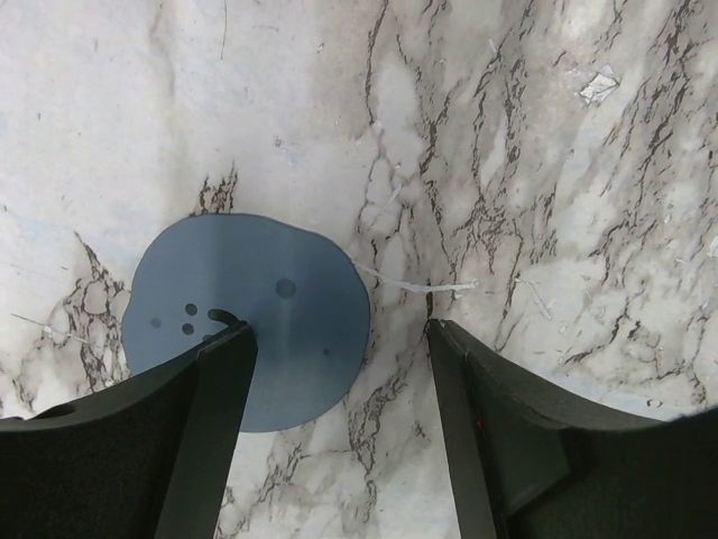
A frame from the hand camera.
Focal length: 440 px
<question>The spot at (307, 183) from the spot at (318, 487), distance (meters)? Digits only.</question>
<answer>0.118</answer>
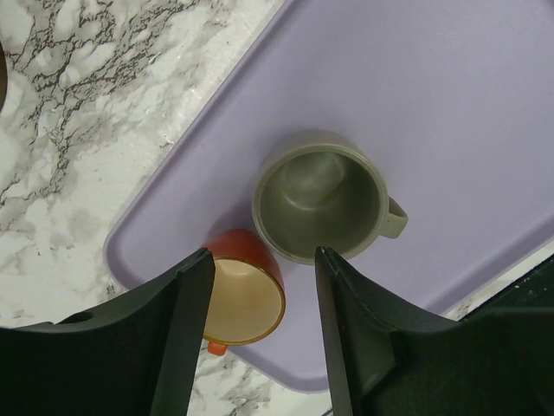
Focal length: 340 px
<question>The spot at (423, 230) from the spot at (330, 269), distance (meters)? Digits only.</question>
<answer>0.146</answer>
